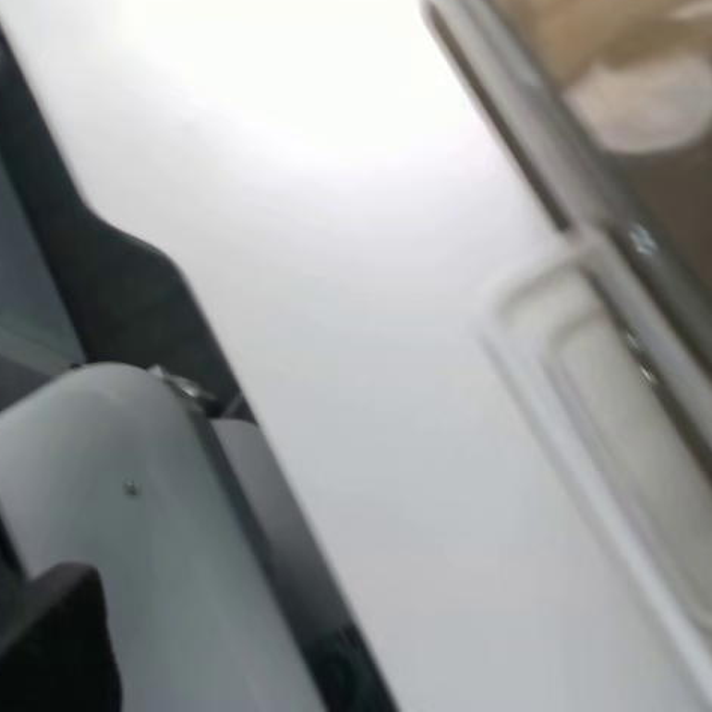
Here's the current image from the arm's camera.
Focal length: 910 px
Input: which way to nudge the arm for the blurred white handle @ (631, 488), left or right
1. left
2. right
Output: 2
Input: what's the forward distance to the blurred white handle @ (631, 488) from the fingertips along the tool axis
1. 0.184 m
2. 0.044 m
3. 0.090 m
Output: 1
